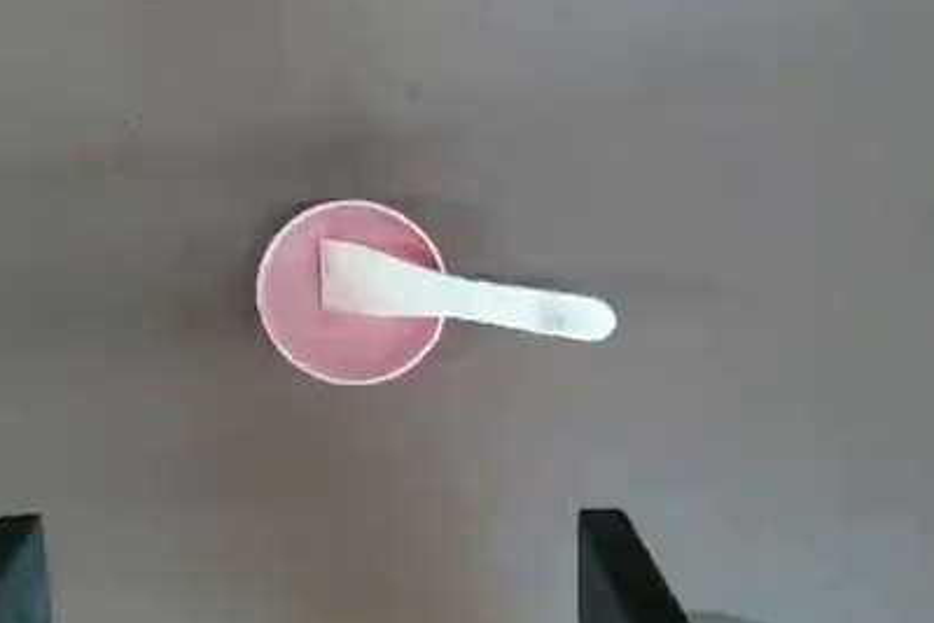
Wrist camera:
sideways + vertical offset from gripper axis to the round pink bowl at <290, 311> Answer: To center the round pink bowl at <290, 311> on the tool axis, the gripper moves 4.4 centimetres left and 6.6 centimetres down.
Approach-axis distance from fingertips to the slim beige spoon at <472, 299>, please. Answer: Still 39.0 centimetres.
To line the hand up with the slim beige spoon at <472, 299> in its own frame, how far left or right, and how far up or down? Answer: In the gripper's own frame, pointing the fingers straight at the slim beige spoon at <472, 299> calls for a shift of 6.9 centimetres right and 5.0 centimetres down.
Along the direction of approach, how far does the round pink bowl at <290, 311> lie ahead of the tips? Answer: I'd say 42.7 centimetres.
